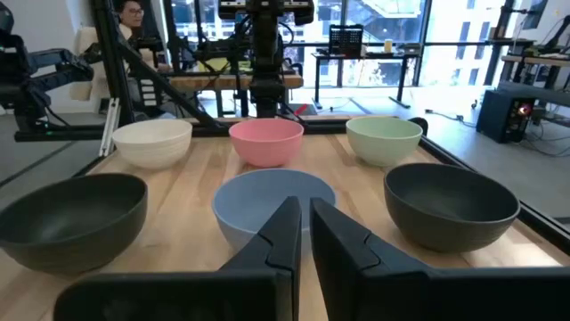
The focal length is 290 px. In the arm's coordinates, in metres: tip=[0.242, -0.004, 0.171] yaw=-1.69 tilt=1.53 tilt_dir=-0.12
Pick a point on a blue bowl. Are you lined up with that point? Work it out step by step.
Blue bowl: pixel (250, 196)
Where the gripper would land if lowered vertically: below the picture
Error right in the picture ≈ -0.055 m
Error up in the picture ≈ 0.251 m
Picture right, in the arm's axes = (cos(yaw), sin(yaw)) = (cos(-1.69), sin(-1.69)) = (-0.119, -0.993)
Picture up, in the arm's axes = (-sin(yaw), cos(yaw)) = (0.993, -0.119)
Move = error right · picture right + error up · picture up = -0.055 · (-0.119, -0.993) + 0.251 · (0.993, -0.119) = (0.256, 0.025) m
New position = tip + move = (0.242, -0.004) + (0.256, 0.025) = (0.498, 0.021) m
Distance to move = √(0.256² + 0.025²) = 0.257 m
Lined up (within 0.02 m)? 0.257 ≥ 0.02, so no
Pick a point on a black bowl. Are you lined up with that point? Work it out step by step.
Black bowl: pixel (72, 224)
Where the gripper would land if lowered vertically: below the picture
Error right in the picture ≈ -0.282 m
Error up in the picture ≈ 0.213 m
Picture right, in the arm's axes = (cos(yaw), sin(yaw)) = (cos(-1.69), sin(-1.69)) = (-0.119, -0.993)
Picture up, in the arm's axes = (-sin(yaw), cos(yaw)) = (0.993, -0.119)
Move = error right · picture right + error up · picture up = -0.282 · (-0.119, -0.993) + 0.213 · (0.993, -0.119) = (0.245, 0.255) m
New position = tip + move = (0.242, -0.004) + (0.245, 0.255) = (0.487, 0.251) m
Distance to move = √(0.245² + 0.255²) = 0.354 m
Lined up (within 0.02 m)? 0.354 ≥ 0.02, so no
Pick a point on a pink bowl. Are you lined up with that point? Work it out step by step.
Pink bowl: pixel (278, 141)
Where the gripper would land if lowered vertically: below the picture
Error right in the picture ≈ -0.020 m
Error up in the picture ≈ 0.406 m
Picture right, in the arm's axes = (cos(yaw), sin(yaw)) = (cos(-1.69), sin(-1.69)) = (-0.119, -0.993)
Picture up, in the arm's axes = (-sin(yaw), cos(yaw)) = (0.993, -0.119)
Move = error right · picture right + error up · picture up = -0.020 · (-0.119, -0.993) + 0.406 · (0.993, -0.119) = (0.406, -0.028) m
New position = tip + move = (0.242, -0.004) + (0.406, -0.028) = (0.648, -0.032) m
Distance to move = √(0.406² + (-0.028)²) = 0.407 m
Lined up (within 0.02 m)? 0.407 ≥ 0.02, so no
